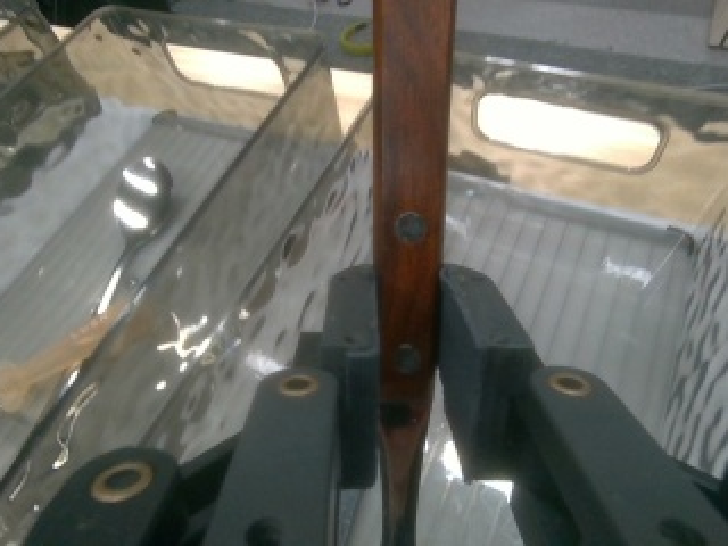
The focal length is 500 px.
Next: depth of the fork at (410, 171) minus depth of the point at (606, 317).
Roughly -5.7 inches.
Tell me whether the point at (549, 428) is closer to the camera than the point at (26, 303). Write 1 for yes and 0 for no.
1
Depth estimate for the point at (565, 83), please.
Roughly 8.4 inches.
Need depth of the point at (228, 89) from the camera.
Roughly 12.1 inches.
